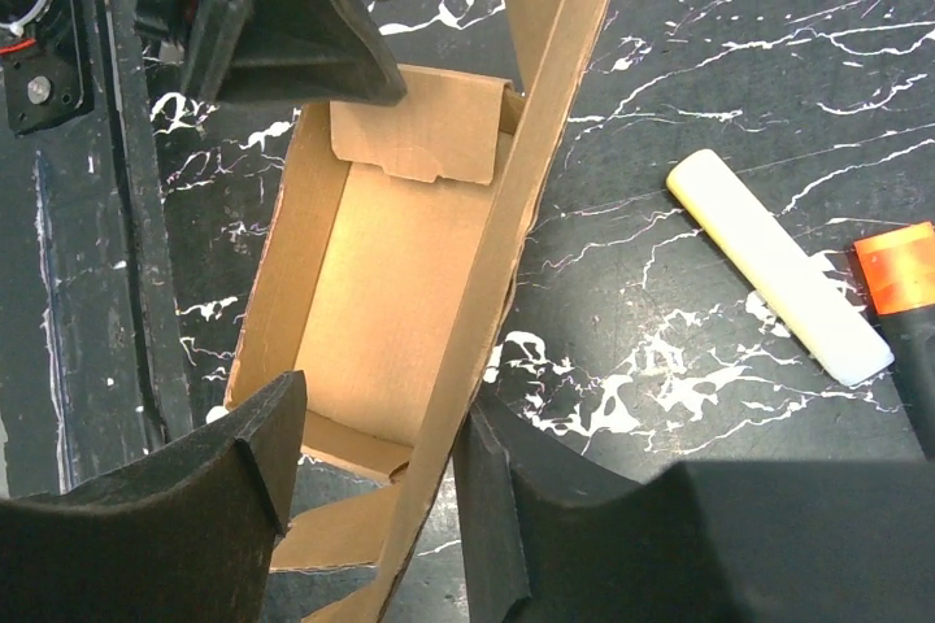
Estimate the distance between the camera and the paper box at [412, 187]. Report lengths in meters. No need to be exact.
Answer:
Approximately 0.30 metres.
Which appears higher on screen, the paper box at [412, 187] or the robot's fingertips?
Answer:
The paper box at [412, 187].
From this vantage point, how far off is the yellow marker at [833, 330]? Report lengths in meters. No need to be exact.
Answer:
Approximately 0.23 metres.
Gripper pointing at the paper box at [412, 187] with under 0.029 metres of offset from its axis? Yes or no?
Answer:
No.
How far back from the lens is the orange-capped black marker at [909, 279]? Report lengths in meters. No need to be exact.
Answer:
Approximately 0.23 metres.
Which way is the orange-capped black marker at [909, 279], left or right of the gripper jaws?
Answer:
Right.
